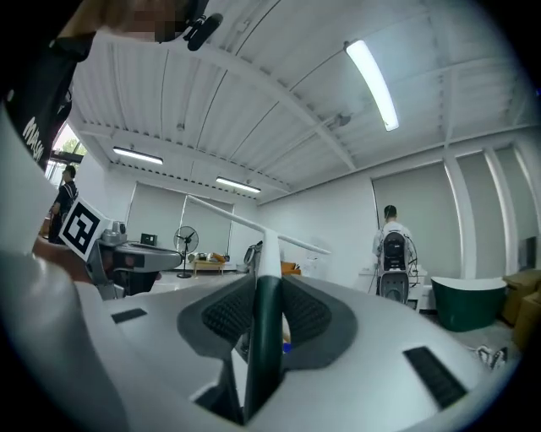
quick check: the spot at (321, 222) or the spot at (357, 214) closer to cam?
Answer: the spot at (357, 214)
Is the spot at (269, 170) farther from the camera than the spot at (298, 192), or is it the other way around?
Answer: the spot at (298, 192)
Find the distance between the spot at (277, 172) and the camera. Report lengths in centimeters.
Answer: ~306 centimetres
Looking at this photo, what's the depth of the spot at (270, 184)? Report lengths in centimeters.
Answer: ~327 centimetres
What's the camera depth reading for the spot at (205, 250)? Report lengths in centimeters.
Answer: ~392 centimetres
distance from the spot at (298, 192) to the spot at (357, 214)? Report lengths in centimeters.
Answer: ~179 centimetres
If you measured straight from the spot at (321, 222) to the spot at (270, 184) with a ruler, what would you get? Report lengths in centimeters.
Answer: ~162 centimetres
